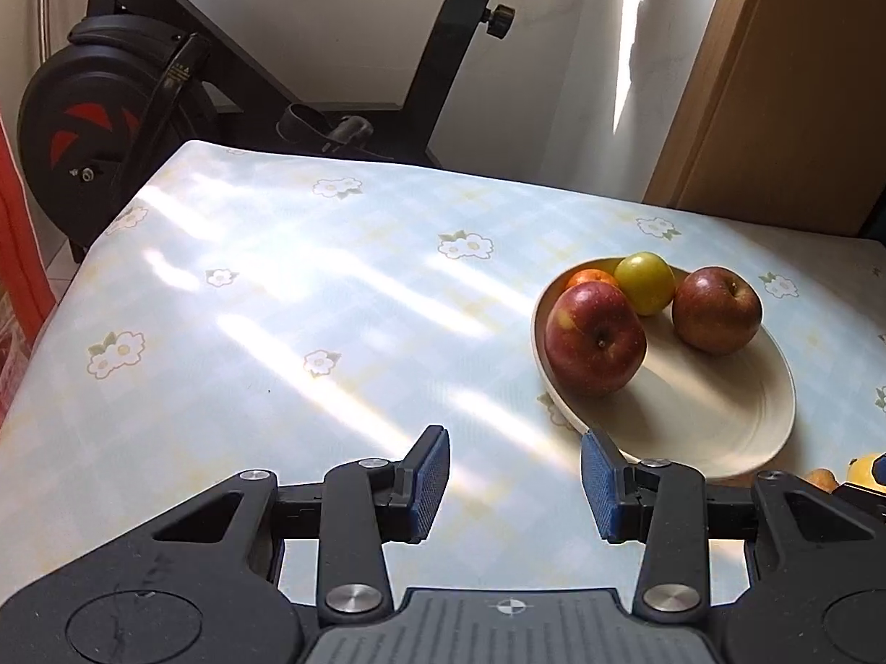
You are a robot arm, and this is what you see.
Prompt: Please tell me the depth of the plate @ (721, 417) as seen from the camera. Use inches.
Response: 13.5 inches.

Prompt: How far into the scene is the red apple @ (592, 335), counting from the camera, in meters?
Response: 0.302 meters.

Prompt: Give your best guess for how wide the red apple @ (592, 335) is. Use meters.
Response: 0.059 meters.

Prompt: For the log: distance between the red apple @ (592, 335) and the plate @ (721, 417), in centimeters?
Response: 12.0 centimeters.

